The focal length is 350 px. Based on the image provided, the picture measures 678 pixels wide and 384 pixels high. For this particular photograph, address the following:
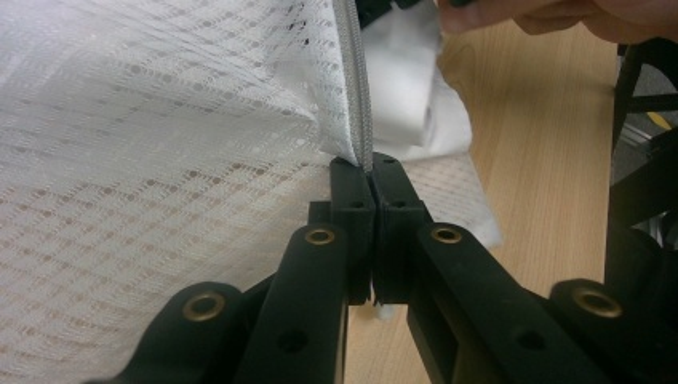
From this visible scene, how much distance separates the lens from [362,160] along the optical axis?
10.8 centimetres

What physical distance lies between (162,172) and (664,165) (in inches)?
17.72

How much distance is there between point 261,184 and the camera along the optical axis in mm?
165

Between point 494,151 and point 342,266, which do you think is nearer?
point 342,266

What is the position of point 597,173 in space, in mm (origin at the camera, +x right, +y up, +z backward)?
(171, 12, -228)

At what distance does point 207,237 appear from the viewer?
15.6cm

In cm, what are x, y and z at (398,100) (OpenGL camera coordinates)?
(2.5, 3.9, -14.5)

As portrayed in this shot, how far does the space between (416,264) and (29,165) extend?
0.547 feet

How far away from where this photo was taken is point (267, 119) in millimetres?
163

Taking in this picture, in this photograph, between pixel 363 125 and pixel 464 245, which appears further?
pixel 363 125

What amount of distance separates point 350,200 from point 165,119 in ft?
0.396

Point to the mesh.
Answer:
(162, 160)

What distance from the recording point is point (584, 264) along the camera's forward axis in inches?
7.85

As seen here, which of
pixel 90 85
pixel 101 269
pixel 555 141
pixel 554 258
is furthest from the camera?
pixel 555 141

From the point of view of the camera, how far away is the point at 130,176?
0.511ft

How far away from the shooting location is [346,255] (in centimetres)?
7.0

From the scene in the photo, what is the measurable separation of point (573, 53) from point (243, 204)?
27.4cm

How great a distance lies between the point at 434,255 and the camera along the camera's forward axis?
0.225 ft
